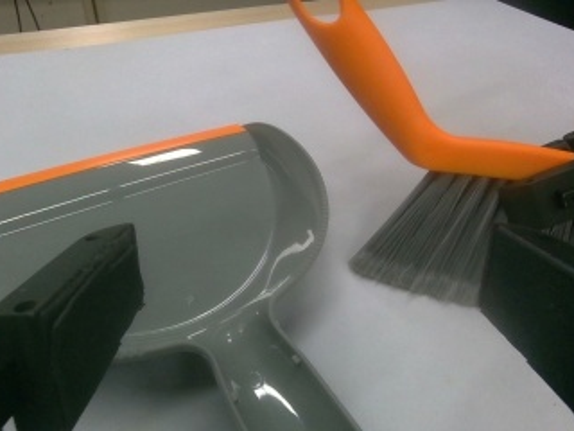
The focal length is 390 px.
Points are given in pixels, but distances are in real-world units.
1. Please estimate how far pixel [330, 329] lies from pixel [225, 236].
Around 7 cm.
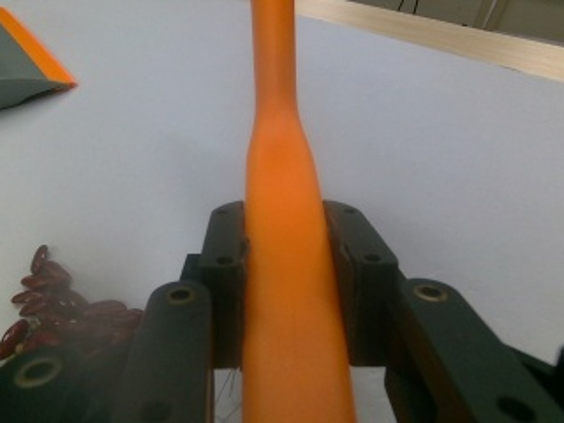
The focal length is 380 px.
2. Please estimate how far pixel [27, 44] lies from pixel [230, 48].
Around 17 cm.
